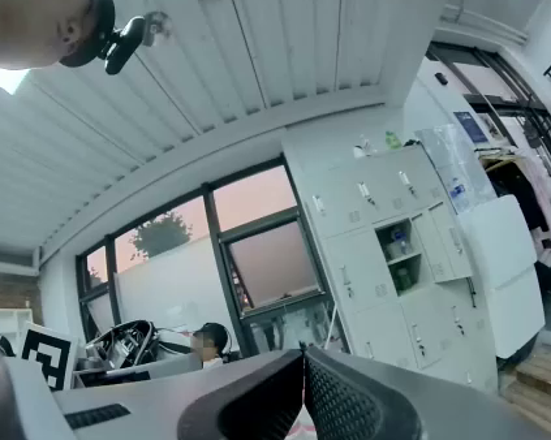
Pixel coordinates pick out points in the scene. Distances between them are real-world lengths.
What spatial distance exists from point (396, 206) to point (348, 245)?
39.3 centimetres

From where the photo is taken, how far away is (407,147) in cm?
116.1

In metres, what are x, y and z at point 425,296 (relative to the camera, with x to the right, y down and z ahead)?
(0.833, 0.407, 0.852)

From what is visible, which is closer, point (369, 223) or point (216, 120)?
point (369, 223)

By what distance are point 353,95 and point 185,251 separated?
2421mm

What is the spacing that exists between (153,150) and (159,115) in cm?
44.6

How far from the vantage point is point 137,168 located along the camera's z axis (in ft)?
6.75

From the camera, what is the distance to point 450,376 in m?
0.65

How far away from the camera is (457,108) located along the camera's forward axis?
5.531ft

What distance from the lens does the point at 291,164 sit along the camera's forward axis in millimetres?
1799

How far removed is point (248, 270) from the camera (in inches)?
75.24

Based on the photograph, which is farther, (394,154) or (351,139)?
(351,139)

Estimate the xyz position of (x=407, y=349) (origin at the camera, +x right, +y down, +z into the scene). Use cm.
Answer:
(71.0, 69.5, 77.9)

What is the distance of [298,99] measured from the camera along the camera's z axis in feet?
6.28

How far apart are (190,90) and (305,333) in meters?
2.44

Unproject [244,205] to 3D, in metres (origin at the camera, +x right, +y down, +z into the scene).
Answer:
(-0.335, -0.163, 2.132)

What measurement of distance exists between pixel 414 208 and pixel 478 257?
51.6 centimetres

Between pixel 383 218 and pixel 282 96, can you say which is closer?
pixel 383 218

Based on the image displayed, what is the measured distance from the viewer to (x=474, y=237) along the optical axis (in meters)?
0.81

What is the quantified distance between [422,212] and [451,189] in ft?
1.21

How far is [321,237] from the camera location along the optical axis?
3.573 ft
